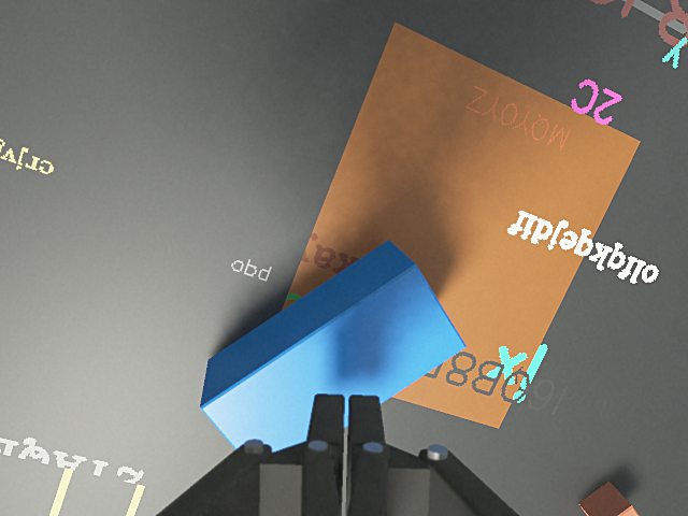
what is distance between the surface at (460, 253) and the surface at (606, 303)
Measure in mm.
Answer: 73 mm.
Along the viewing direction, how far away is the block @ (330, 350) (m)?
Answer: 0.179 m.
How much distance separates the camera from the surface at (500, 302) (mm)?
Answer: 228 mm.
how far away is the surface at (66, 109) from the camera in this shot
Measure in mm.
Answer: 182 mm.
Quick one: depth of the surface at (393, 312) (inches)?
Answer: 7.1 in.
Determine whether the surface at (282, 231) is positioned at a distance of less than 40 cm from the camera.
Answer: Yes.
